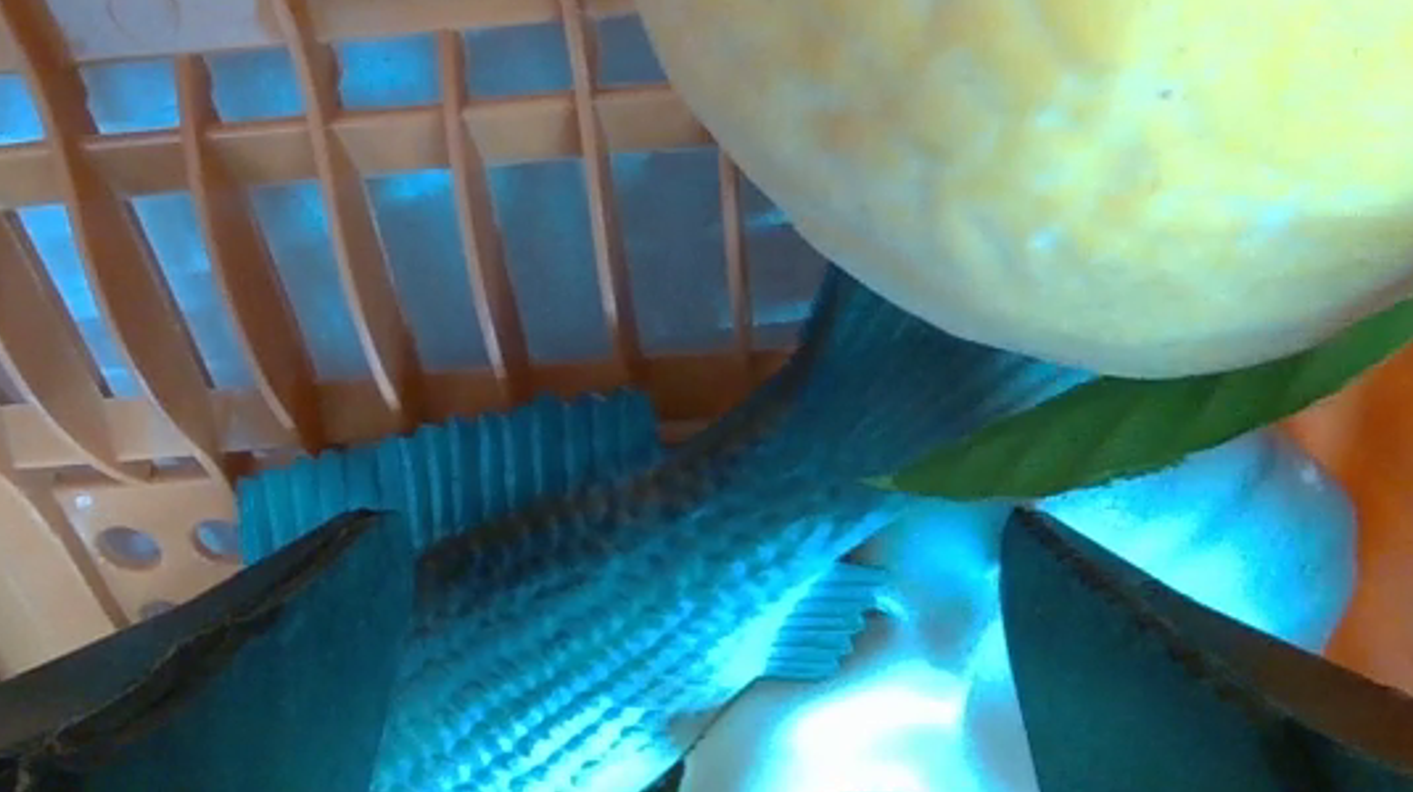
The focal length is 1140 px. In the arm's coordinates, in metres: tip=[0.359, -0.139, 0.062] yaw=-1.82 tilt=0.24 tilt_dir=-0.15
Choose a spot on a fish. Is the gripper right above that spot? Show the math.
Fish: pixel (637, 582)
Where the gripper would land: (697, 547)
Offset right in the image ~ -0.007 m
Offset up in the image ~ 0.001 m
Image right, in the arm's axes = (cos(yaw), sin(yaw)) = (cos(-1.82), sin(-1.82)) = (-0.247, -0.969)
Image up, in the arm's axes = (-sin(yaw), cos(yaw)) = (0.969, -0.247)
Move = offset right * image right + offset up * image up = -0.007 * (-0.247, -0.969) + 0.001 * (0.969, -0.247) = (0.003, 0.007) m
Goal = tip + move = (0.359, -0.139) + (0.003, 0.007) = (0.362, -0.132) m
Distance to move = sqrt(0.003**2 + 0.007**2) = 0.008 m
Lined up (within 0.02 m)? 0.008 < 0.02, so yes
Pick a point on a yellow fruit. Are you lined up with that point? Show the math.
Yellow fruit: pixel (1168, 40)
Where the gripper would land: (697, 547)
Offset right in the image ~ 0.029 m
Offset up in the image ~ 0.083 m
Image right, in the arm's axes = (cos(yaw), sin(yaw)) = (cos(-1.82), sin(-1.82)) = (-0.247, -0.969)
Image up, in the arm's axes = (-sin(yaw), cos(yaw)) = (0.969, -0.247)
Move = offset right * image right + offset up * image up = 0.029 * (-0.247, -0.969) + 0.083 * (0.969, -0.247) = (0.073, -0.049) m
Goal = tip + move = (0.359, -0.139) + (0.073, -0.049) = (0.432, -0.188) m
Distance to move = sqrt(0.073**2 + (-0.049)**2) = 0.088 m
Lined up (within 0.02 m)? 0.088 >= 0.02, so no
